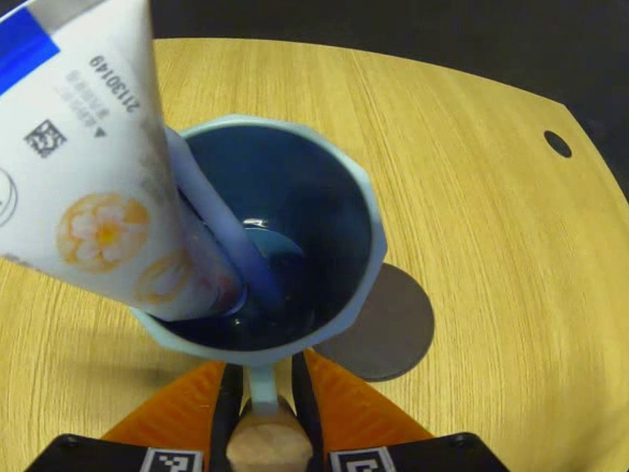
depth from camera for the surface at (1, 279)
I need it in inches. 7.6
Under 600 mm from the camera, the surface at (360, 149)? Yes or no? yes
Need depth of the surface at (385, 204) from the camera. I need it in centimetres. 29.4
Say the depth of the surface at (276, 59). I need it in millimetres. 366
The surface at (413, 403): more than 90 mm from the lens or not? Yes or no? yes
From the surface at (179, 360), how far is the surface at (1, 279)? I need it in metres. 0.174
